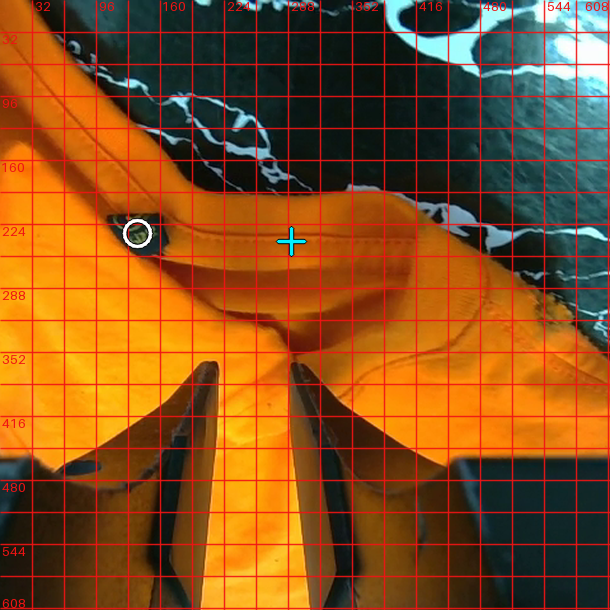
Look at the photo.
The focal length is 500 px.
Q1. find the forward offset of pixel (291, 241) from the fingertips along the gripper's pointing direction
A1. 0.6in

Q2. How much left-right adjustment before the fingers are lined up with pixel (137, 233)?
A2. 1.2in to the left

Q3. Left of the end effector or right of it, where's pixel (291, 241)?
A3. Right

